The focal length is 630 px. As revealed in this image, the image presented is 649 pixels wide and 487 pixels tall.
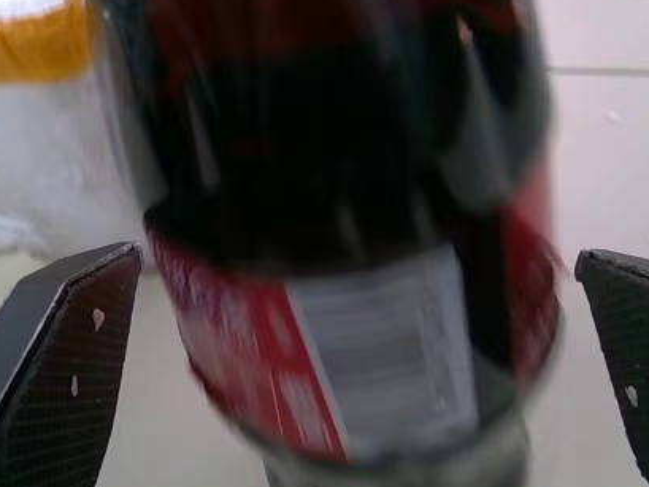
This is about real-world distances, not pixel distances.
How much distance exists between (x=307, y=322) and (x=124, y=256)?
34mm

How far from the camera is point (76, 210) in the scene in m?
0.172

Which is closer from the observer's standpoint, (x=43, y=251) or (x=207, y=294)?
(x=207, y=294)

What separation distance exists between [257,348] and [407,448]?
0.026m

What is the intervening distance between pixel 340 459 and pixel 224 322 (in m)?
0.026

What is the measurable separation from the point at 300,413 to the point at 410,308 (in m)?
0.022

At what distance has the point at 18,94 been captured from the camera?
14.0 cm

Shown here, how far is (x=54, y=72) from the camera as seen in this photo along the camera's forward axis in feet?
0.436

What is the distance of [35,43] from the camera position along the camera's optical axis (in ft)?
0.418

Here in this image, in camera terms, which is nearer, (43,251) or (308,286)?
(308,286)

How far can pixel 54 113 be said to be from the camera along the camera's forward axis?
14.4cm

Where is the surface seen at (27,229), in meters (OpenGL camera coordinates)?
(-0.094, 0.004, -0.190)

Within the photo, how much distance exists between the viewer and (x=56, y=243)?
0.191m

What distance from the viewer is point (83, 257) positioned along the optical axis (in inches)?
3.45

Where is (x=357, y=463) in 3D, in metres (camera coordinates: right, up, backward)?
(0.005, -0.031, -0.089)

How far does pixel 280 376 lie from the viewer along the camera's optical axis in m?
0.082

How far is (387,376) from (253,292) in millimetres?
20

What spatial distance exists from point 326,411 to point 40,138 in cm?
11.2

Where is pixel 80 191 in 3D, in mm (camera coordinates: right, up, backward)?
(-66, 14, -164)

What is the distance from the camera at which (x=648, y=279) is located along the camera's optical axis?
0.087 m

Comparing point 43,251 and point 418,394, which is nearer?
point 418,394
